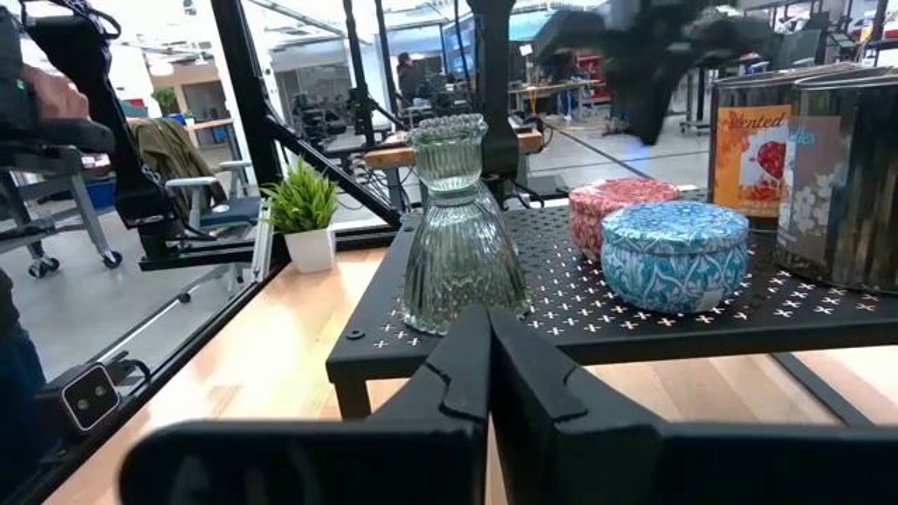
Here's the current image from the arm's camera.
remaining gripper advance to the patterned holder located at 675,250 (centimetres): 8.3
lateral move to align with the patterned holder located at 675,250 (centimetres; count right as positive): 8.5
